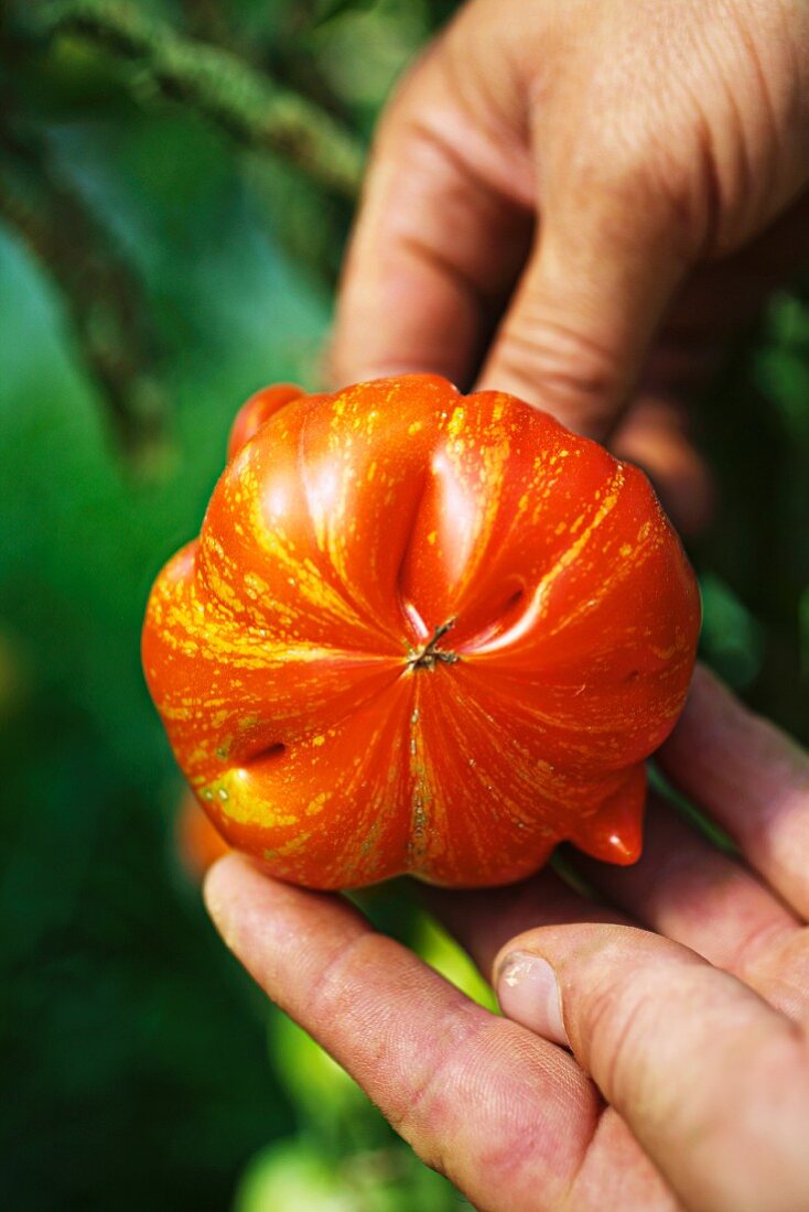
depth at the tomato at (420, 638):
0.227 m
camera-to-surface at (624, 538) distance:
0.227 m
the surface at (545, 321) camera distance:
0.277 m
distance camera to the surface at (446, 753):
0.228 m
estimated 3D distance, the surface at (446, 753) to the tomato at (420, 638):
0.017 m
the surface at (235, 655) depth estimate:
0.231 m
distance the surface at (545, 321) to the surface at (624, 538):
0.064 m
